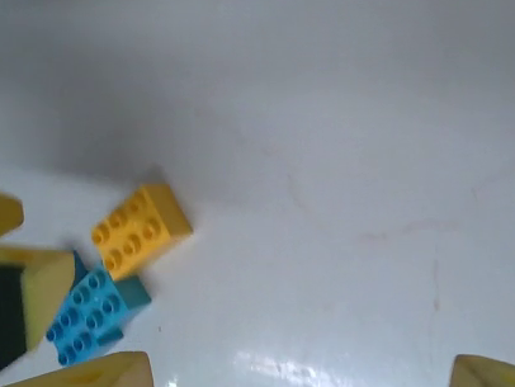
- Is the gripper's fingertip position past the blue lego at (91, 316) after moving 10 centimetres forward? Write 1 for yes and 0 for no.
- 0
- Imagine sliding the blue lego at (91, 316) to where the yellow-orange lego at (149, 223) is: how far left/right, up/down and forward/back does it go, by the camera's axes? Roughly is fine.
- Right 4 centimetres; up 5 centimetres; back 2 centimetres.
